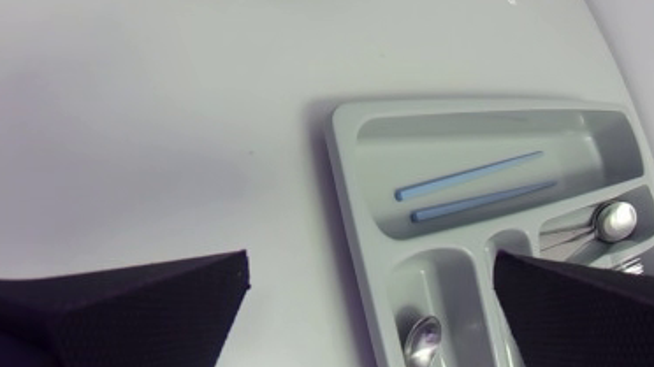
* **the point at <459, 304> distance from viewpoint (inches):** 9.0
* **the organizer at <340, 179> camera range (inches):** 8.4
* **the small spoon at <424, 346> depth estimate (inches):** 8.9
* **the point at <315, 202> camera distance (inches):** 9.3
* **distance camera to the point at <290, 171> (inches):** 9.3
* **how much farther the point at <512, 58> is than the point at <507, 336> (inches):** 4.6
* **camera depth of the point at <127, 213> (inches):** 7.5
